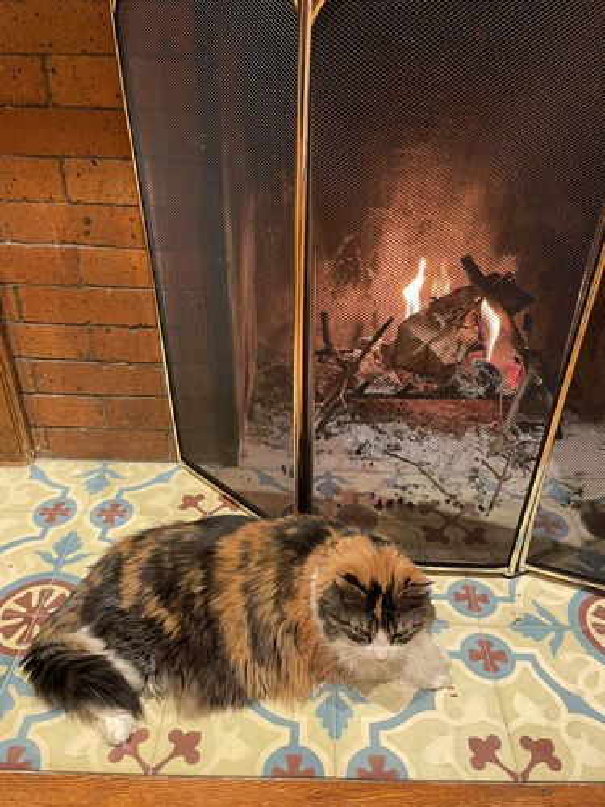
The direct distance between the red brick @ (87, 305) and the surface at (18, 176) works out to 0.23 meters.
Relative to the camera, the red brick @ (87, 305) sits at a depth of 1.45 meters.
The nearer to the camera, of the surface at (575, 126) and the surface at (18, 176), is the surface at (575, 126).
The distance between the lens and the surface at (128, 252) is 1.40 meters.
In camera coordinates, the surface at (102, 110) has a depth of 1.28 meters.
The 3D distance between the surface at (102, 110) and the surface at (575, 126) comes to 0.65 meters.
